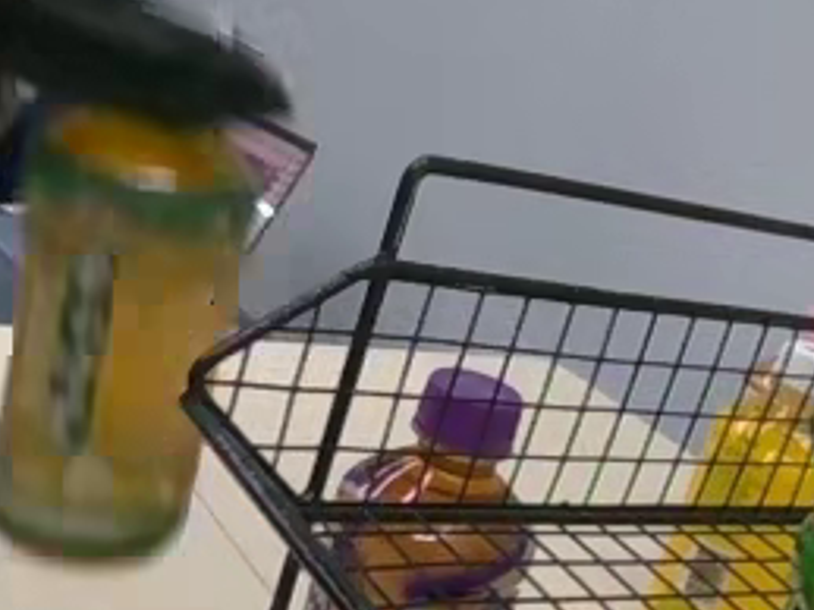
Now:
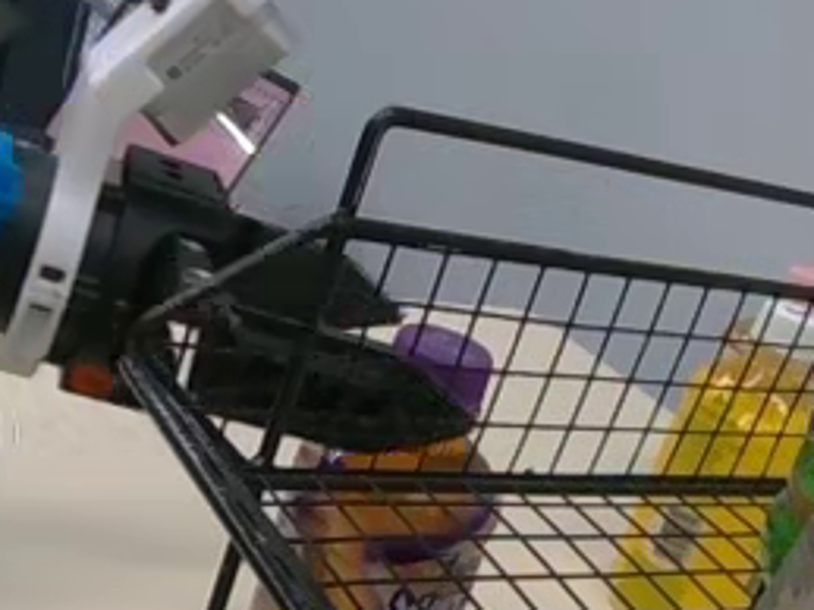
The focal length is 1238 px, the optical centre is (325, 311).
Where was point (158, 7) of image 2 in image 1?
moved
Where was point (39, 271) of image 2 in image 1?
moved
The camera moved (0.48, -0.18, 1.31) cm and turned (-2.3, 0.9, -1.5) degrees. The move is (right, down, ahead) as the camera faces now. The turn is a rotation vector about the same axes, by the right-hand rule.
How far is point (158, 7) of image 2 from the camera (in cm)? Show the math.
Match in image 1: it moved, so can't triangulate
Estimated depth ≈ 31.5 cm
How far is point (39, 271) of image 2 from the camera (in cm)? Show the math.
Match in image 1: it moved, so can't triangulate
Estimated depth ≈ 30.0 cm
